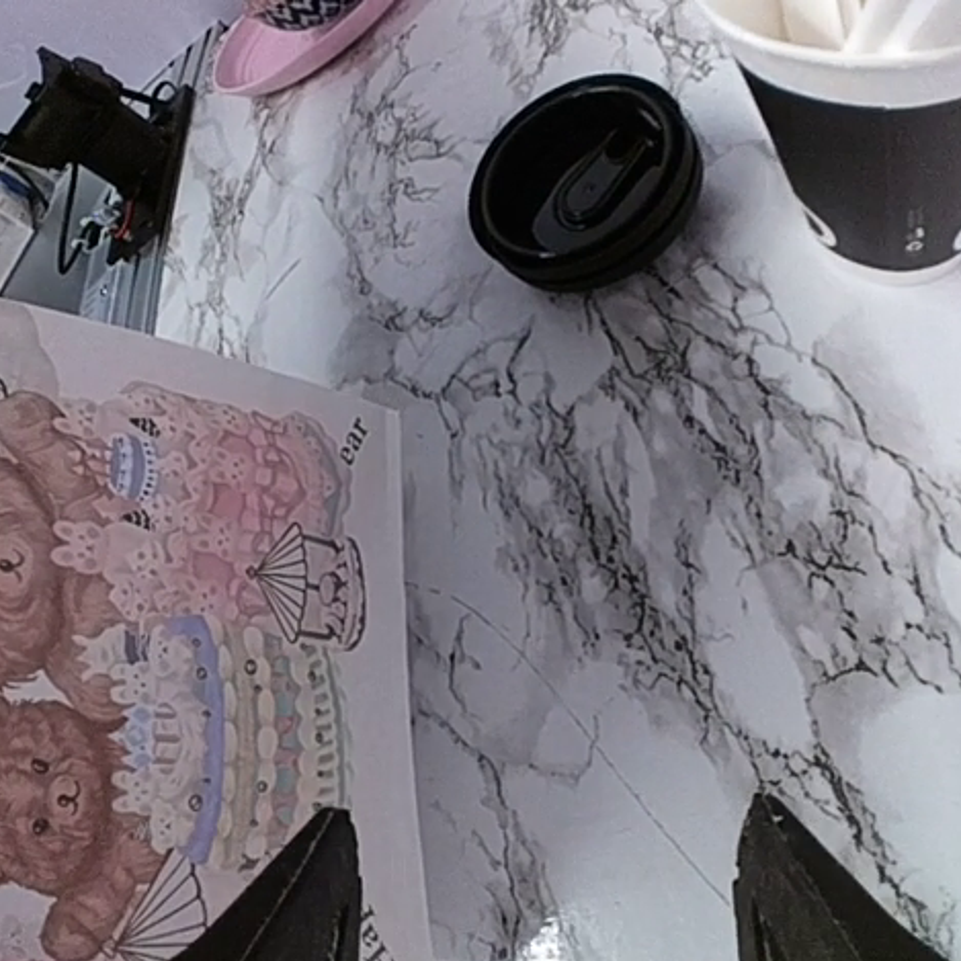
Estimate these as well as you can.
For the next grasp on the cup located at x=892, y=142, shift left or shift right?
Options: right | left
right
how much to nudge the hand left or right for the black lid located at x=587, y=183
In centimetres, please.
right by 1.8 centimetres
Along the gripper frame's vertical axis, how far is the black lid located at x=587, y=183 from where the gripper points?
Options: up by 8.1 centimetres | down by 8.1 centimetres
up by 8.1 centimetres
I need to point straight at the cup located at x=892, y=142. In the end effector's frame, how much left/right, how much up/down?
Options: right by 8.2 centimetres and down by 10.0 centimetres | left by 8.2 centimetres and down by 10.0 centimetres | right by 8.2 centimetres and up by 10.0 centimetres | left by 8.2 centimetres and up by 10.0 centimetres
right by 8.2 centimetres and up by 10.0 centimetres
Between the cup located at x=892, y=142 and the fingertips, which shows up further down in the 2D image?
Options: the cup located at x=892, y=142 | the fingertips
the fingertips
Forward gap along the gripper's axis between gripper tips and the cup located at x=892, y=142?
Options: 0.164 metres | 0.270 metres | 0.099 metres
0.099 metres
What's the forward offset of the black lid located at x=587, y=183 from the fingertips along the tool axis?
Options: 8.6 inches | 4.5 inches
8.6 inches
